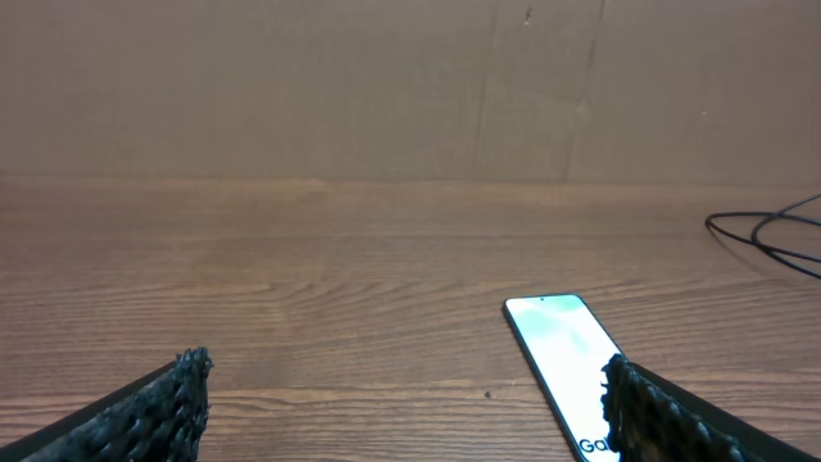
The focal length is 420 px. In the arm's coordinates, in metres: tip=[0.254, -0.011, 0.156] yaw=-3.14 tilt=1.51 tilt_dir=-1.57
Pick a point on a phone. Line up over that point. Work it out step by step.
Phone: at (566, 342)
Going straight down, the gripper lands: below the image
Offset right in the image: about 0.135 m
Offset up in the image: about 0.182 m
Image right, in the arm's axes = (cos(yaw), sin(yaw)) = (cos(-3.14), sin(-3.14)) = (-1.000, -0.002)
Image up, in the arm's axes = (-sin(yaw), cos(yaw)) = (0.002, -1.000)
Move = offset right * image right + offset up * image up = 0.135 * (-1.000, -0.002) + 0.182 * (0.002, -1.000) = (-0.135, -0.182) m
Goal = tip + move = (0.254, -0.011) + (-0.135, -0.182) = (0.119, -0.193) m
Length of the move = sqrt((-0.135)^2 + (-0.182)^2) = 0.227 m
Lined up before the move (within 0.02 m)? 0.227 >= 0.02, so no
